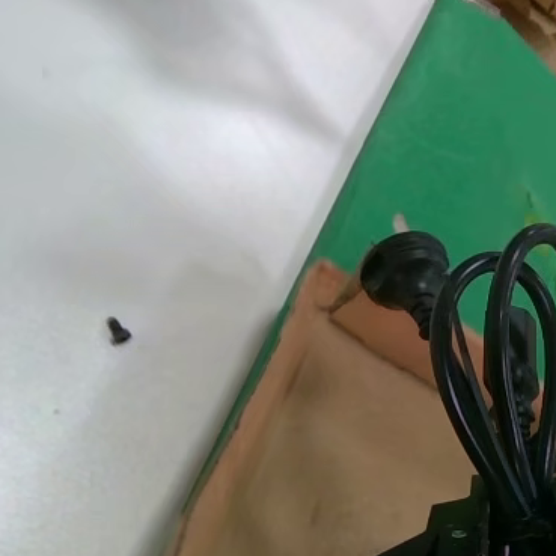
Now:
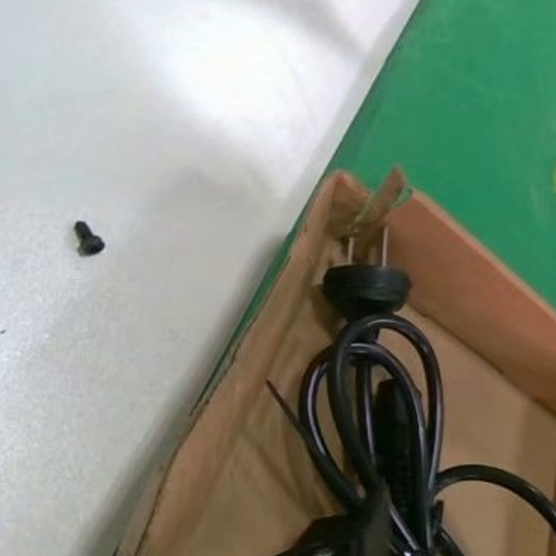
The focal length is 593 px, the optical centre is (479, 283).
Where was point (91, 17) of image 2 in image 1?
[114, 144]
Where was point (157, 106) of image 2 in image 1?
[169, 212]
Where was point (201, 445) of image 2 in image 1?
[211, 495]
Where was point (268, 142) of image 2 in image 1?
[262, 230]
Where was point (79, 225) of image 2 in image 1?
[110, 320]
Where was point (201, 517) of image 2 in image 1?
[214, 552]
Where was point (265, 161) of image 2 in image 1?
[260, 248]
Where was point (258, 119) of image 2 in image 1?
[253, 212]
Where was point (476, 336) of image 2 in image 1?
hidden
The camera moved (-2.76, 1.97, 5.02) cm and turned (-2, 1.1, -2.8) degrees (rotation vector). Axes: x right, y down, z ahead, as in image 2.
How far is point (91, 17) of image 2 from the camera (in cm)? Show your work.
In image 1: (114, 144)
Lens distortion: too large to triangulate
Depth by eye ≈ 23.9 cm
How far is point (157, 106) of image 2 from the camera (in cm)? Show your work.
In image 1: (169, 212)
Lens distortion: small
With the camera's turn undone = (169, 212) rotated by (2, -1.1, 2.8) degrees = (157, 174)
Disparity in y = 174 - 106 = 68 px
Pixels from centre = 174 - 283 = -109 px
Depth = (focal length · move down - pixels from centre · move ahead) / disparity = (593 · 1.97 - (-109) · 5.02) / 68 = (1168.21 - (-547.18)) / 68 = 1715.39 / 68 = 25.2 cm
